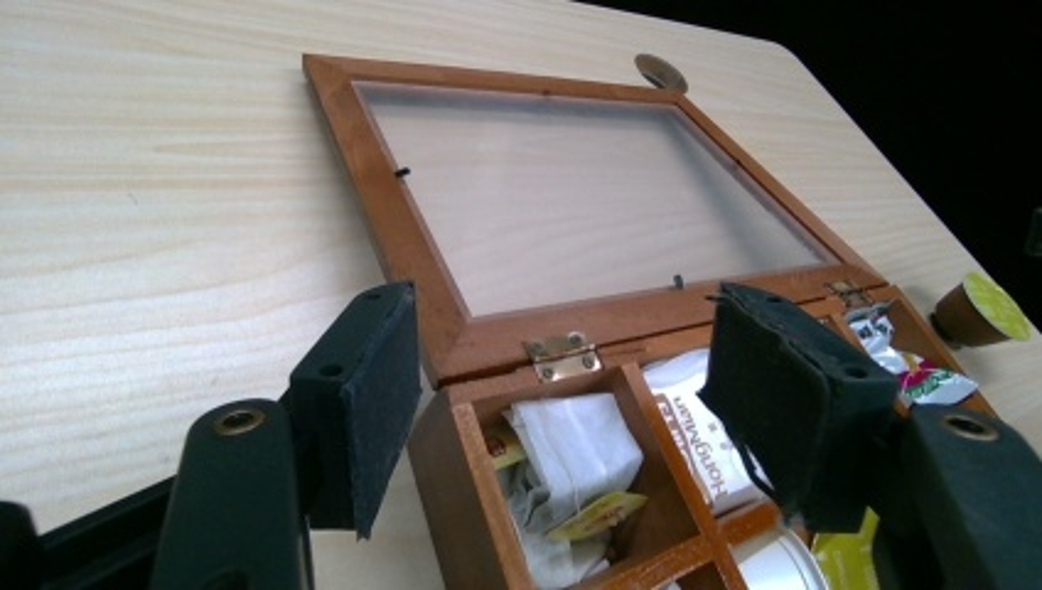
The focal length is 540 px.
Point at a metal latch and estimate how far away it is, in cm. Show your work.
Pixel: (561, 355)
Edges: (558, 336), (567, 375)
Apparent size = sqrt((567 - 558)^2 + (375 - 336)^2) = 40 px
True size ≈ 1.4 cm
Distance from the camera = focal length * true size / apparent size = 540 * 1.4 / 40 = 18.9 cm
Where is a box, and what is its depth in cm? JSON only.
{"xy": [568, 207], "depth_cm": 29.3}
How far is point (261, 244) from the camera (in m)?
0.210
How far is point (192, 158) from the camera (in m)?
0.219
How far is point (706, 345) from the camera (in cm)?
20.3
